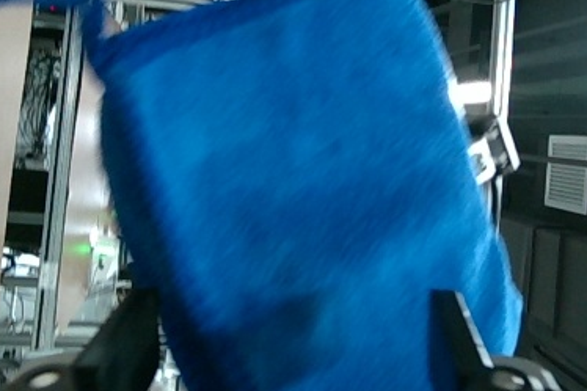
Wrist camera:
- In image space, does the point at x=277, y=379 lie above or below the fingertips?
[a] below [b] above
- a
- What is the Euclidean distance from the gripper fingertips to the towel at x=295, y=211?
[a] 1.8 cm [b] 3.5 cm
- b
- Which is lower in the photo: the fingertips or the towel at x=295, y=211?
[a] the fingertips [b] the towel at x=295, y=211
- a
